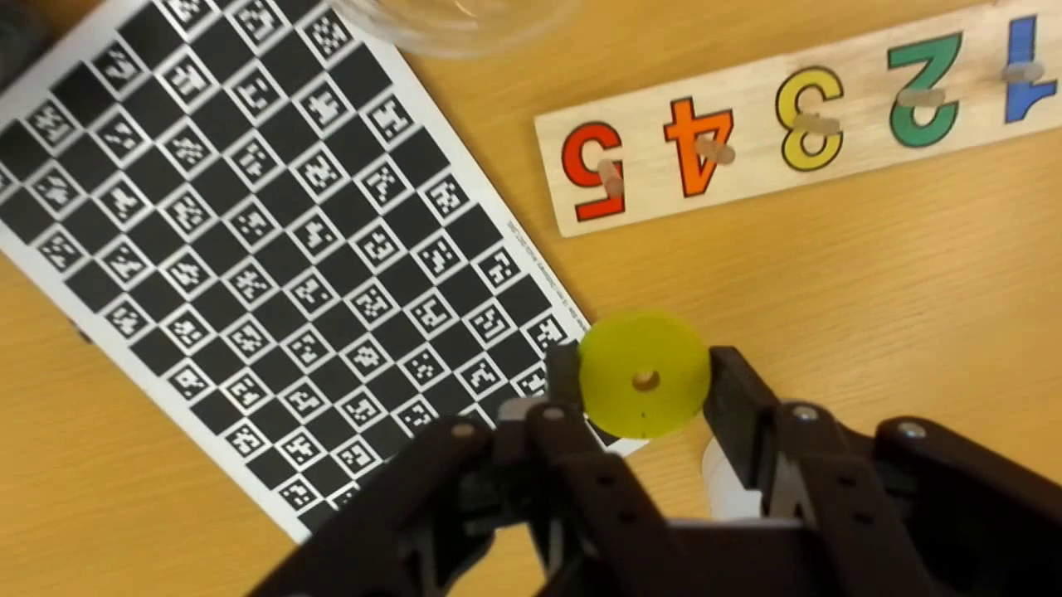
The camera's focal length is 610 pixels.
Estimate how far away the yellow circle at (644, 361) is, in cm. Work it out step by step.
Actual size ~ 3.3 cm
Edges: (643, 312), (646, 438)
Size in the image = sqrt((646 - 643)**2 + (438 - 312)**2) = 126 px
Depth = focal length * actual size / size in the image = 610 * 3.3 / 126 = 16.0 cm
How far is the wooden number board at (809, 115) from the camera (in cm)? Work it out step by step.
Actual size ~ 5.3 cm
Edges: (796, 54), (824, 179)
Size in the image = sqrt((824 - 796)**2 + (179 - 54)**2) = 128 px
Depth = focal length * actual size / size in the image = 610 * 5.3 / 128 = 25.3 cm
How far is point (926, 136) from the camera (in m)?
0.25
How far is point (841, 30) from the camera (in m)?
0.25
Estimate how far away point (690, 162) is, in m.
0.26
